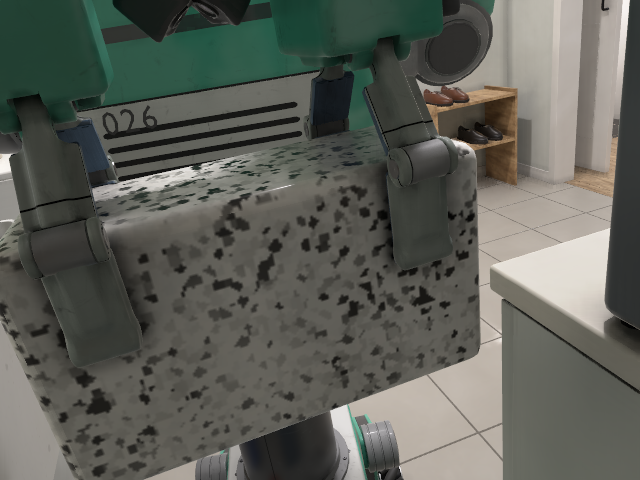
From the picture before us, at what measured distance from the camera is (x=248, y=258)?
0.649 feet

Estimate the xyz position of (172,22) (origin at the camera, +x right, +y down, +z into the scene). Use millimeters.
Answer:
(-61, -90, 209)

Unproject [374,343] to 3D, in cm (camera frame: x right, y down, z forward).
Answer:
(2.5, 4.8, 23.3)

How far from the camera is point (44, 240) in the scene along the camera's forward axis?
0.509 ft

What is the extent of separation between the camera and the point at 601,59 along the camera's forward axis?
2847 millimetres

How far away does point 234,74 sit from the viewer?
51.9 centimetres

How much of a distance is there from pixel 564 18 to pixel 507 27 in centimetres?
44.3

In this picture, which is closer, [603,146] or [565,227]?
[565,227]

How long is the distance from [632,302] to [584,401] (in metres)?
0.092

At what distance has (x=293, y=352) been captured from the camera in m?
0.220

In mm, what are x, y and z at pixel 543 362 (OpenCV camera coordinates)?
(173, 95, 391)

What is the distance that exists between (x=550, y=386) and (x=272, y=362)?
0.270 metres

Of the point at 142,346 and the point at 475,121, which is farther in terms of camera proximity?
the point at 475,121

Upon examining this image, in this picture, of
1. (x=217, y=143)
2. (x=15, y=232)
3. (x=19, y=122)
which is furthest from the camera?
(x=217, y=143)

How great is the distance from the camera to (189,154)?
54.3 centimetres

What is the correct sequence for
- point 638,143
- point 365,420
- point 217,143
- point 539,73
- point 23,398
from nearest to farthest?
1. point 638,143
2. point 217,143
3. point 23,398
4. point 365,420
5. point 539,73

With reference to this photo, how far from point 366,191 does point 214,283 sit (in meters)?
0.071

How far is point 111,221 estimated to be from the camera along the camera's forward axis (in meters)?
0.190

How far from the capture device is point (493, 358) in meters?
1.656

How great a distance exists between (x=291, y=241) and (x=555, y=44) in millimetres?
3005

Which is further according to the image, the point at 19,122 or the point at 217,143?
the point at 217,143

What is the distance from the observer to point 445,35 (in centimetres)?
55.4

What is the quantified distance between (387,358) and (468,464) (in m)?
1.228
